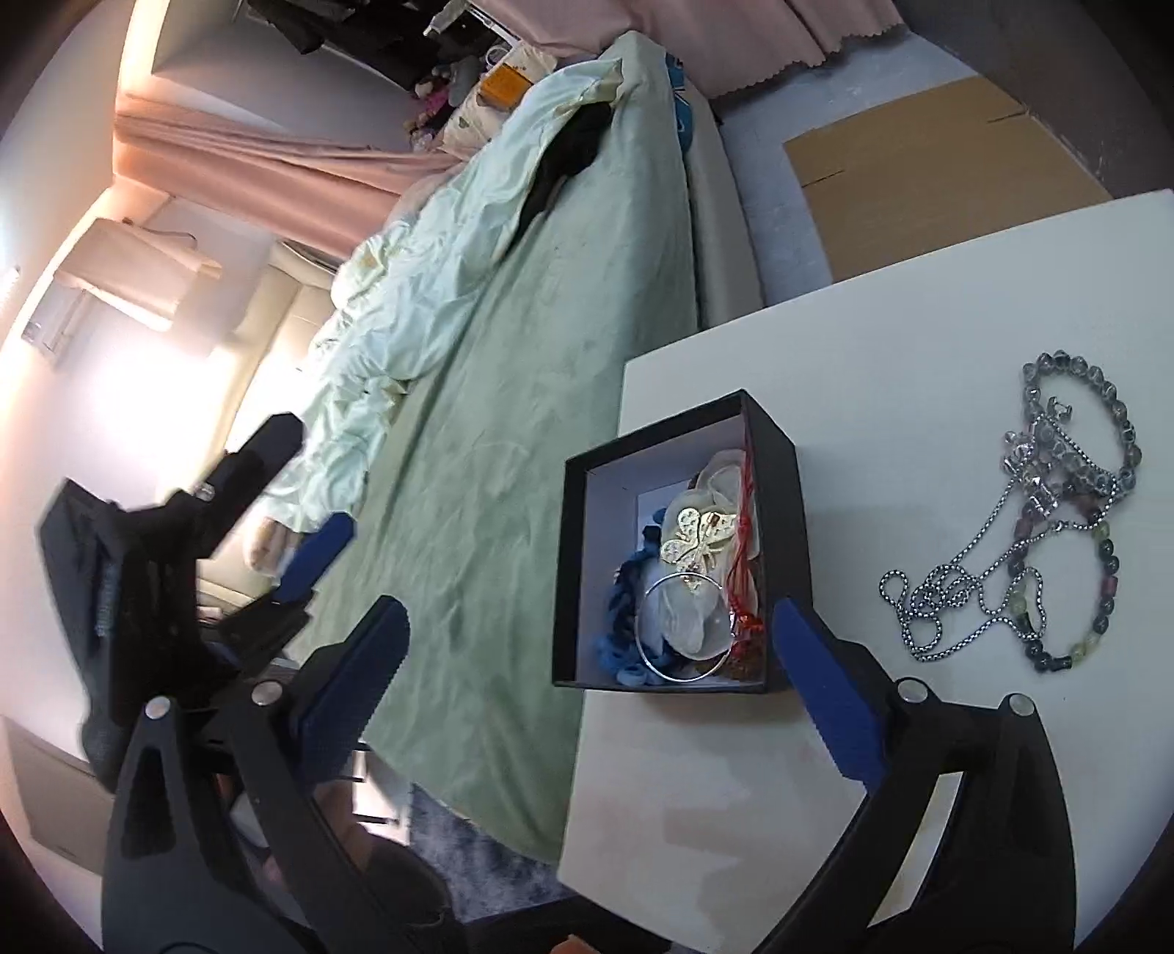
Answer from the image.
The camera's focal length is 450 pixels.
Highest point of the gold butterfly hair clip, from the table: 2.7 cm
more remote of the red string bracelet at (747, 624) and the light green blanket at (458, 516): the light green blanket
